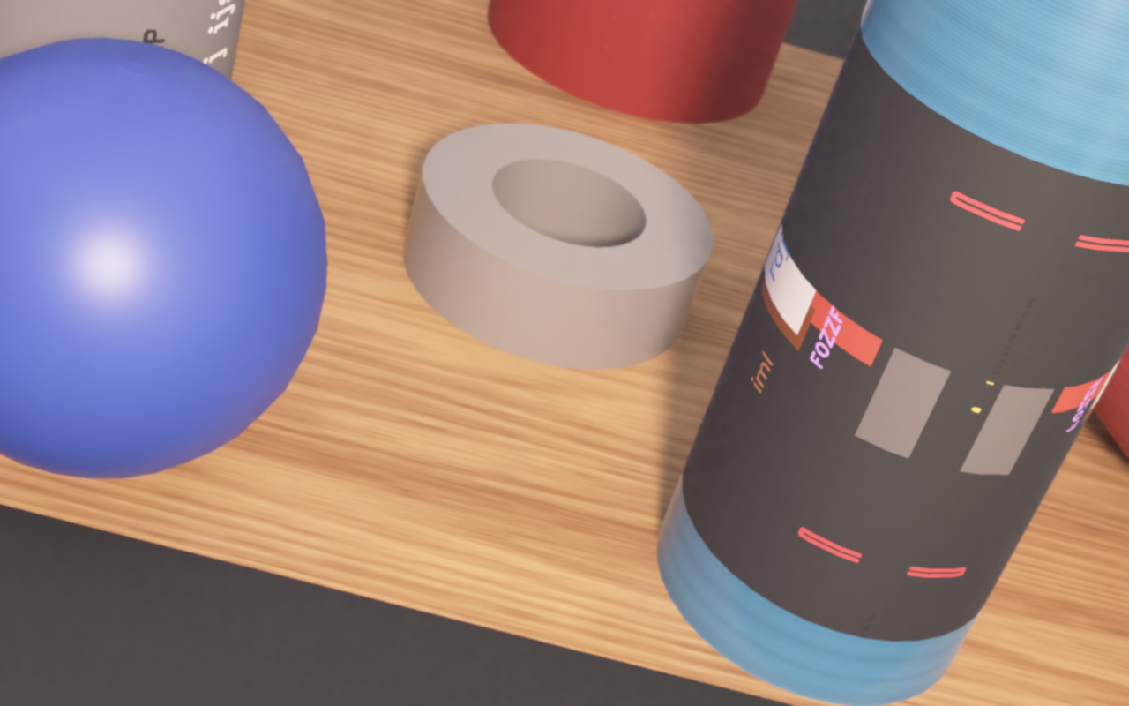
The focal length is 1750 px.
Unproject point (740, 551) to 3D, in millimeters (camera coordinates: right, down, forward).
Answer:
(28, 31, 273)

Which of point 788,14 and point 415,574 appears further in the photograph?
point 788,14

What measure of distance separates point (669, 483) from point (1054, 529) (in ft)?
0.26

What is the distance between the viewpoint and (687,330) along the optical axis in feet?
1.18

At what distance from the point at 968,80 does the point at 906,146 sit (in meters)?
0.01

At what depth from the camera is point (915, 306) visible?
0.24 m

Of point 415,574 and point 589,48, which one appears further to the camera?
point 589,48

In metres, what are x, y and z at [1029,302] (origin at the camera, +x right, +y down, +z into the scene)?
(0.063, -0.007, 0.236)

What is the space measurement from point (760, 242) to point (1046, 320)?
16.1 centimetres

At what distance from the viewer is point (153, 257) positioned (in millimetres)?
237

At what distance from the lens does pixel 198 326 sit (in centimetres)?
24.2

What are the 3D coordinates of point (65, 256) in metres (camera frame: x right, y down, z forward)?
(-0.067, -0.013, 0.234)

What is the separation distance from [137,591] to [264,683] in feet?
0.08

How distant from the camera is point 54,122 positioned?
239mm

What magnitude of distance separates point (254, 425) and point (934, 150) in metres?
0.13

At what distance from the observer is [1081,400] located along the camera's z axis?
9.96 inches

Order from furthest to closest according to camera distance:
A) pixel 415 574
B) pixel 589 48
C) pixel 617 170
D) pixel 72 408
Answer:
pixel 589 48 → pixel 617 170 → pixel 415 574 → pixel 72 408

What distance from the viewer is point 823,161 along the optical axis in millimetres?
250

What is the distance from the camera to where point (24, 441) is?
250mm

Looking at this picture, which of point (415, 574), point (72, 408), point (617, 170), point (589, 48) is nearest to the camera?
point (72, 408)

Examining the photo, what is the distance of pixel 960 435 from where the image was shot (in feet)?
0.82

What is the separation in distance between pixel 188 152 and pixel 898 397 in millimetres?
105
